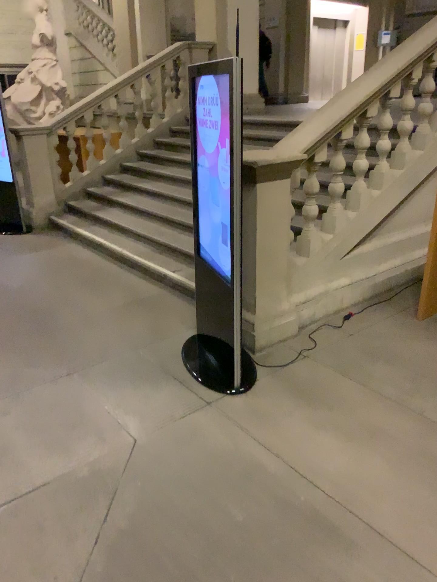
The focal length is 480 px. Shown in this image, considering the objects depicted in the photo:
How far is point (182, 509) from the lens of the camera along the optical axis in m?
2.09

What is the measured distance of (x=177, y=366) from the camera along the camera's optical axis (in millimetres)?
3195

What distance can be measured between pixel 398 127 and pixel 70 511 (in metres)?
3.63

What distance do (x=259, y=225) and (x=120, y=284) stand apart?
6.24 feet

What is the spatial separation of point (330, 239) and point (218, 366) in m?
1.38

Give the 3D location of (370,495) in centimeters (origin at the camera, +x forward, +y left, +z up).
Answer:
(213, -68, -93)

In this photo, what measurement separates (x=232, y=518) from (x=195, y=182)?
1.96 m

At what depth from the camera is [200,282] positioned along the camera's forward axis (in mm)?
3445

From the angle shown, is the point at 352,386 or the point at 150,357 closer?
the point at 352,386

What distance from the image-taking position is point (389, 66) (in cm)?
358

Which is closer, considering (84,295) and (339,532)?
(339,532)

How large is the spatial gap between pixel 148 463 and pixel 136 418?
14.8 inches

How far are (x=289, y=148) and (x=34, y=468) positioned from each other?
2.35m

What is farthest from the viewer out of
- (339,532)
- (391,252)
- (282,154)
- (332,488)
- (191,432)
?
(391,252)

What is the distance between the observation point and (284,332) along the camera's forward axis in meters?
3.50

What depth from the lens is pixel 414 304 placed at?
156 inches

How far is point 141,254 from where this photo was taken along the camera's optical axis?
16.1ft

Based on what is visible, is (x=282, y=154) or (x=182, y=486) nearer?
(x=182, y=486)

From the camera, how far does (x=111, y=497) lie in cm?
215

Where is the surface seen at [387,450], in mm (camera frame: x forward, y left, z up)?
(2398, -839, -821)

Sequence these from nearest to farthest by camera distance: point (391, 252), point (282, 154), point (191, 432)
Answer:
point (191, 432)
point (282, 154)
point (391, 252)

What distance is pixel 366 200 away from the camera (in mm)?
3861

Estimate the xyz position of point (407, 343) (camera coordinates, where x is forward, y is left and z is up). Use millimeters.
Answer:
(3400, -1333, -412)
